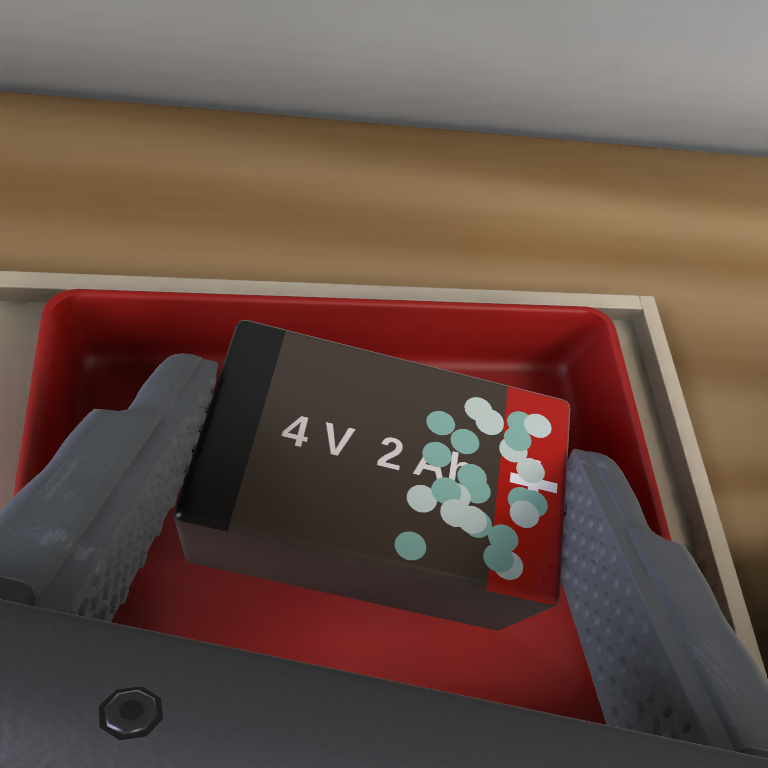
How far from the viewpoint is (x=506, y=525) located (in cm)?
14.0

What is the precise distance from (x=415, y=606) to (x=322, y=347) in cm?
6.1

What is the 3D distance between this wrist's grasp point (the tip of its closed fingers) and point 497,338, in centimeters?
8.1

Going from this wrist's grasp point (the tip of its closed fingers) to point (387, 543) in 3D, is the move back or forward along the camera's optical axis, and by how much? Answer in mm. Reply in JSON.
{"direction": "back", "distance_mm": 18}

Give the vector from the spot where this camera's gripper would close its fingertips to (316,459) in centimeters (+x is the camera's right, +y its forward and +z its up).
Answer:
(-1.4, -1.3, -0.2)

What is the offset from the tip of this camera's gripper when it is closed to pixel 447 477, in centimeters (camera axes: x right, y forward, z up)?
(1.2, -0.9, -0.6)

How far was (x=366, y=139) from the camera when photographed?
0.936 feet

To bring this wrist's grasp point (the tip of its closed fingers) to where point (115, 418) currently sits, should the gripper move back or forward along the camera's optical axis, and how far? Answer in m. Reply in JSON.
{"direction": "back", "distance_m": 0.038}

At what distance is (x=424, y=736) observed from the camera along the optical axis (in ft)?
0.20

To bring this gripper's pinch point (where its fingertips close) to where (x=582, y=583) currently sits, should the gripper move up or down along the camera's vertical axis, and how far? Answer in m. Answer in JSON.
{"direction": "down", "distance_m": 0.023}

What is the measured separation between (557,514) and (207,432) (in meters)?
0.07

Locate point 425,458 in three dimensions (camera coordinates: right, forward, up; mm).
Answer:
(8, 144, -15)

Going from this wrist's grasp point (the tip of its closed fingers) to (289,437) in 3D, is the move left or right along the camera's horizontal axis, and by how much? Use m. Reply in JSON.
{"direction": "left", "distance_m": 0.020}

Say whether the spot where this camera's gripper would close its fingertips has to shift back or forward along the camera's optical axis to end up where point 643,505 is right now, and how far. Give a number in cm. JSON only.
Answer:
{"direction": "forward", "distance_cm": 3.8}

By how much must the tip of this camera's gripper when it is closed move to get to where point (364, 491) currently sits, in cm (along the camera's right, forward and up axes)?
(-0.5, -1.4, -0.8)

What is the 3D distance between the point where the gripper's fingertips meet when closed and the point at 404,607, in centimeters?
3.9

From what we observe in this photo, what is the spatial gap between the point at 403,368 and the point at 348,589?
50 millimetres

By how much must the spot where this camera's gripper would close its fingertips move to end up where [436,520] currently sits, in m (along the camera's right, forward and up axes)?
(0.009, -0.014, -0.014)

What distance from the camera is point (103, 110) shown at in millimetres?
267

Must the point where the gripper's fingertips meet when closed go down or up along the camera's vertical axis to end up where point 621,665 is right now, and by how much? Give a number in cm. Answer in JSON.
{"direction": "down", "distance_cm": 3.0}
